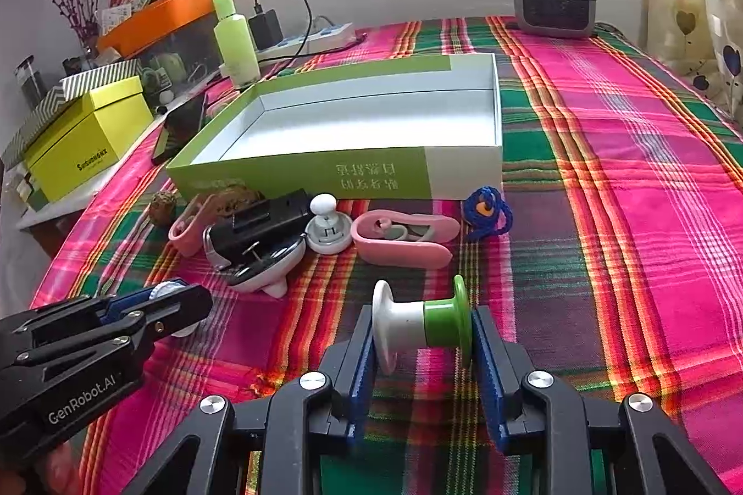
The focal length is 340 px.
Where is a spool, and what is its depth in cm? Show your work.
Location: (438, 322)
Edge pixels: (372, 328), (470, 317)
Apparent size = √((470 - 372)² + (328 - 317)²) = 99 px
Actual size ≈ 3.0 cm
Depth = focal length × actual size / apparent size = 340 × 3.0 / 99 = 10.3 cm
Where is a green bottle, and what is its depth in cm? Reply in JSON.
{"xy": [233, 32], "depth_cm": 36.2}
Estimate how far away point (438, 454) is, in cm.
9.9
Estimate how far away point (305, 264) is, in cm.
16.9
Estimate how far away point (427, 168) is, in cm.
17.1
